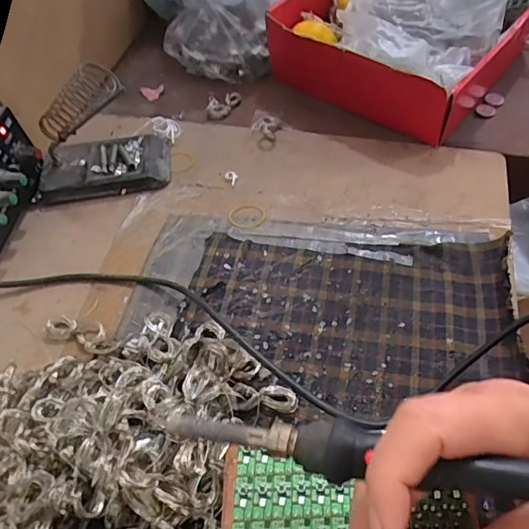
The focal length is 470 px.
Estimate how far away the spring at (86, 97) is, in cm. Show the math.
Opposite edges: (44, 135), (110, 70)
Real size ~ 7.7 cm
Apparent size = sqrt((110 - 44)**2 + (135 - 70)**2) = 93 px
Depth = focal length * real size / apparent size = 470 * 7.7 / 93 = 38.9 cm
